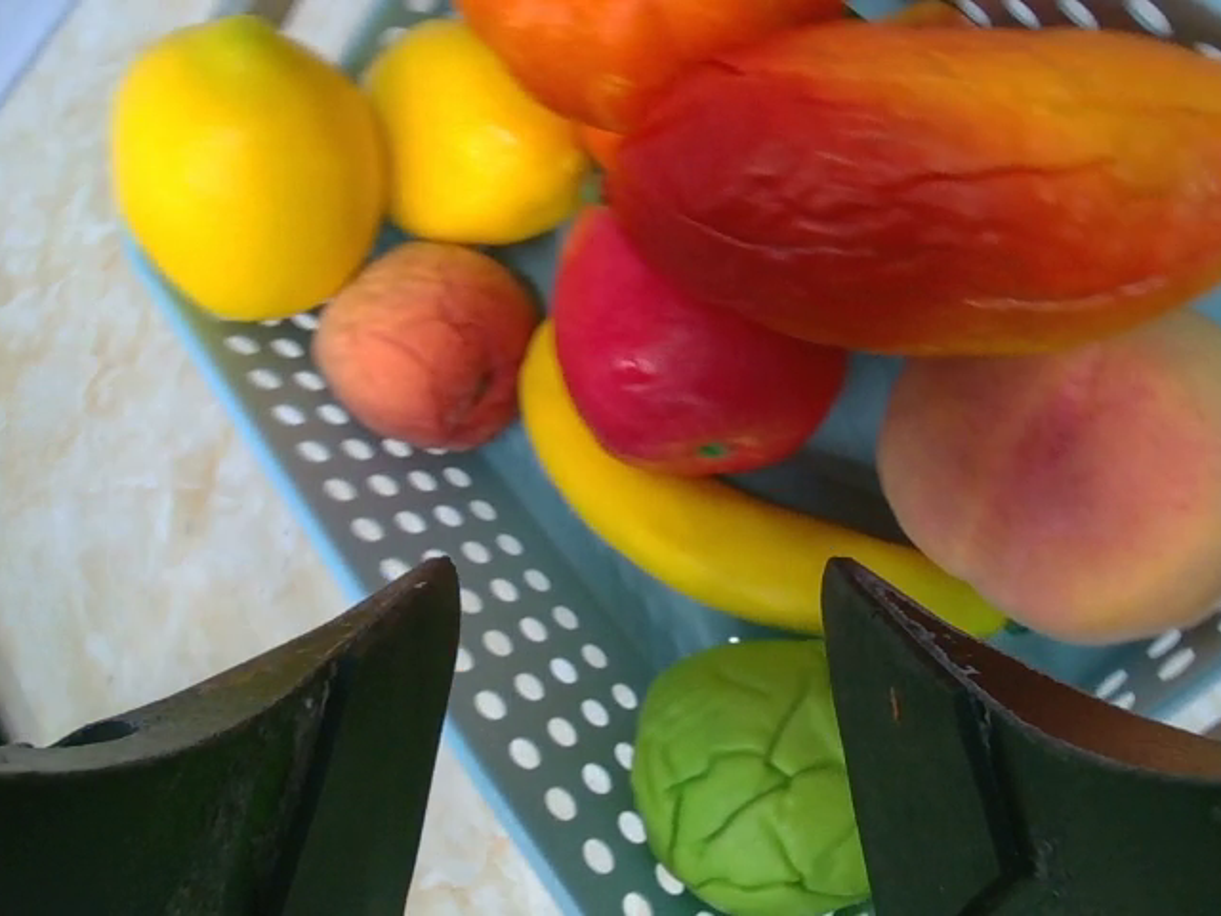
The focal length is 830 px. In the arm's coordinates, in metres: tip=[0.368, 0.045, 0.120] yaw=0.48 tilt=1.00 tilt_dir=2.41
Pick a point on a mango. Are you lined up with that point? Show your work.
Mango: at (1000, 161)
Where the gripper would land, going straight down: (772, 553)
Gap right in the image ~ 0.062 m
Gap up in the image ~ 0.061 m
Image right, in the arm's axes = (cos(yaw), sin(yaw)) = (cos(0.48), sin(0.48)) = (0.887, 0.462)
Image up, in the arm's axes = (-sin(yaw), cos(yaw)) = (-0.462, 0.887)
Move = gap right * image right + gap up * image up = 0.062 * (0.887, 0.462) + 0.061 * (-0.462, 0.887) = (0.027, 0.083) m
Target = tip + move = (0.368, 0.045) + (0.027, 0.083) = (0.395, 0.128) m
Length of the move = sqrt(0.027**2 + 0.083**2) = 0.087 m
Lined up (within 0.02 m)? 0.087 >= 0.02, so no
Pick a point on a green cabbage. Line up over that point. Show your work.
Green cabbage: at (748, 781)
Where the gripper would land, going straight down: (772, 553)
Gap right in the image ~ 0.005 m (measured parallel to the ground, though from here the point appears left of the landing spot)
Gap up in the image ~ -0.047 m
Image right, in the arm's axes = (cos(yaw), sin(yaw)) = (cos(0.48), sin(0.48)) = (0.887, 0.462)
Image up, in the arm's axes = (-sin(yaw), cos(yaw)) = (-0.462, 0.887)
Move = gap right * image right + gap up * image up = 0.005 * (0.887, 0.462) + (-0.047) * (-0.462, 0.887) = (0.026, -0.039) m
Target = tip + move = (0.368, 0.045) + (0.026, -0.039) = (0.394, 0.006) m
Length of the move = sqrt(0.026**2 + (-0.039)**2) = 0.047 m
Lined up to begin with (within 0.02 m)? 0.047 >= 0.02, so no
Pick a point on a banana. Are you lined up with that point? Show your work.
Banana: at (691, 533)
Where the gripper would land, going straight down: (772, 553)
Gap right in the image ~ -0.021 m
Gap up in the image ~ 0.004 m
Image right, in the arm's axes = (cos(yaw), sin(yaw)) = (cos(0.48), sin(0.48)) = (0.887, 0.462)
Image up, in the arm's axes = (-sin(yaw), cos(yaw)) = (-0.462, 0.887)
Move = gap right * image right + gap up * image up = -0.021 * (0.887, 0.462) + 0.004 * (-0.462, 0.887) = (-0.020, -0.006) m
Target = tip + move = (0.368, 0.045) + (-0.020, -0.006) = (0.348, 0.039) m
Length of the move = sqrt((-0.020)**2 + (-0.006)**2) = 0.021 m
Lined up (within 0.02 m)? 0.021 >= 0.02, so no
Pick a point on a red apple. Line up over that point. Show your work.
Red apple: at (687, 373)
Where the gripper would land, going straight down: (772, 553)
Gap right in the image ~ -0.006 m
Gap up in the image ~ 0.041 m
Image right, in the arm's axes = (cos(yaw), sin(yaw)) = (cos(0.48), sin(0.48)) = (0.887, 0.462)
Image up, in the arm's axes = (-sin(yaw), cos(yaw)) = (-0.462, 0.887)
Move = gap right * image right + gap up * image up = -0.006 * (0.887, 0.462) + 0.041 * (-0.462, 0.887) = (-0.024, 0.034) m
Target = tip + move = (0.368, 0.045) + (-0.024, 0.034) = (0.344, 0.079) m
Length of the move = sqrt((-0.024)**2 + 0.034**2) = 0.042 m
Lined up to begin with (within 0.02 m)? 0.042 >= 0.02, so no
